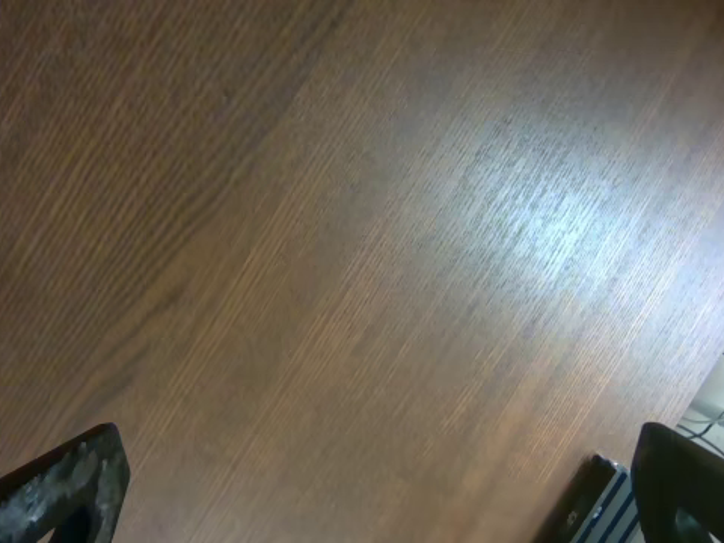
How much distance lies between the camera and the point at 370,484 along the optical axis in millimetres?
311

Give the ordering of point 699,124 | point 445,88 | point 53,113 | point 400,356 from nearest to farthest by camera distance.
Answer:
point 53,113 → point 445,88 → point 400,356 → point 699,124

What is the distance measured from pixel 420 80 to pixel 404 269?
10.3 centimetres

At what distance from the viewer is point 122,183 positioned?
231 millimetres

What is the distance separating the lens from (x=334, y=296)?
27.4 cm

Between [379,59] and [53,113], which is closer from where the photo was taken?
[53,113]

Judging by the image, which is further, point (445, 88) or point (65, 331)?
point (445, 88)

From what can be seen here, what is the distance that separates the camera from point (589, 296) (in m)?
0.324

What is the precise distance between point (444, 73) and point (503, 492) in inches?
11.15

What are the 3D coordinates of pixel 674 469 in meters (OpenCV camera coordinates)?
(0.049, 0.031, 0.074)

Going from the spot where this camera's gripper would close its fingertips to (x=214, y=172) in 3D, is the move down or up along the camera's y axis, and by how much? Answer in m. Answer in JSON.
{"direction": "up", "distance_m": 0.083}

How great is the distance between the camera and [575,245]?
1.019ft

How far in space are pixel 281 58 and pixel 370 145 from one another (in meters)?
0.061

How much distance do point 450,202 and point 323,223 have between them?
74 mm

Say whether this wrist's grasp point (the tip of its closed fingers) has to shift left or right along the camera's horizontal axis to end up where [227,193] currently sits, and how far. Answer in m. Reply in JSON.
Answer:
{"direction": "left", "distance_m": 0.070}

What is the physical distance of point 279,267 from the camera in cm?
26.1

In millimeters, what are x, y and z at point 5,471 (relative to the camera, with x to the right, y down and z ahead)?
(-176, 99, 248)

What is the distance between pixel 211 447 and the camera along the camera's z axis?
0.901ft

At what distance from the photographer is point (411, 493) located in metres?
0.322

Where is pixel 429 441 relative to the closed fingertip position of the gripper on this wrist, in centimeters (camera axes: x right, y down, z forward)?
(4.0, 7.5, 22.1)

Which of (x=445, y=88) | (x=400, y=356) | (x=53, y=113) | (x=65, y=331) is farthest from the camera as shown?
(x=400, y=356)

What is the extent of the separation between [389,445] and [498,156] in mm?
189

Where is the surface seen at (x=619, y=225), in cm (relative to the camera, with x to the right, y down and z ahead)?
(17.1, -3.1, 31.7)

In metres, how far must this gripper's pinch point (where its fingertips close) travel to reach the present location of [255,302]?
0.179

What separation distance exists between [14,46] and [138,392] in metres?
0.166

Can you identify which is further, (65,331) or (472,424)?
(472,424)

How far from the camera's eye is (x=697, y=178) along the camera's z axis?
32.6 centimetres
